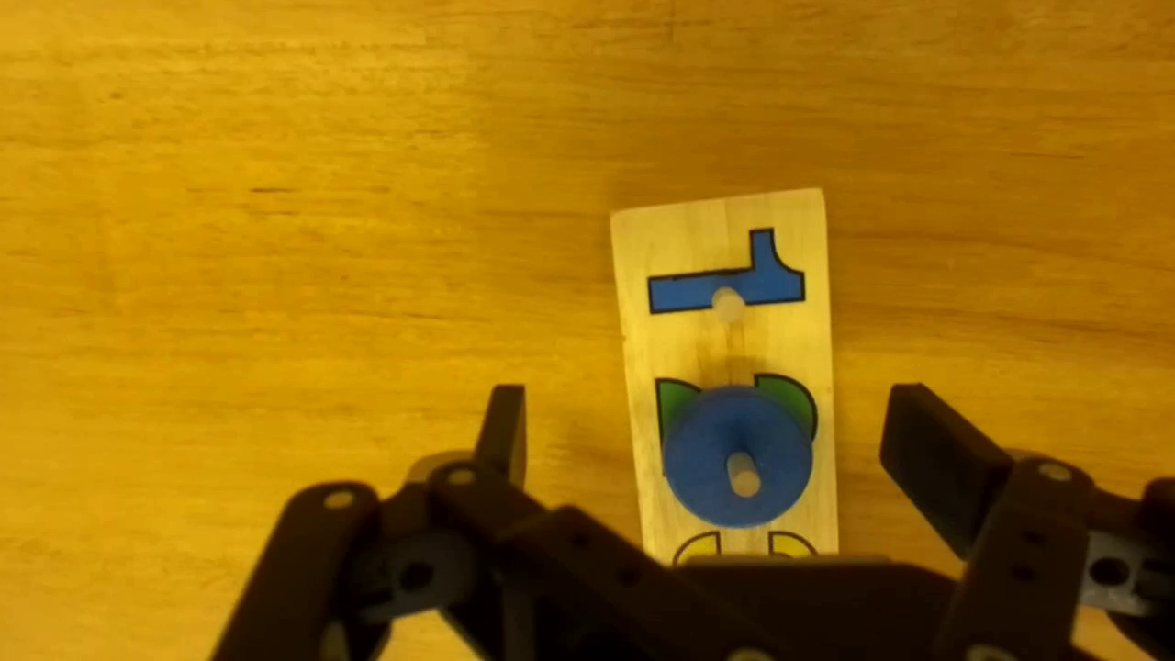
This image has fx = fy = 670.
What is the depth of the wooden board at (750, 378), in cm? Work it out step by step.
Physical span ≈ 5.7 cm
Edges: (627, 391), (832, 370)
Span in pixels = √((832 - 627)² + (391 - 370)²) = 206 px
Distance from the camera = focal length × physical span / span in pixels = 670 × 5.7 / 206 = 18.5 cm
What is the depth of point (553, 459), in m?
0.20
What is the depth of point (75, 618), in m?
0.23
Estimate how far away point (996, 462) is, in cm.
12.5
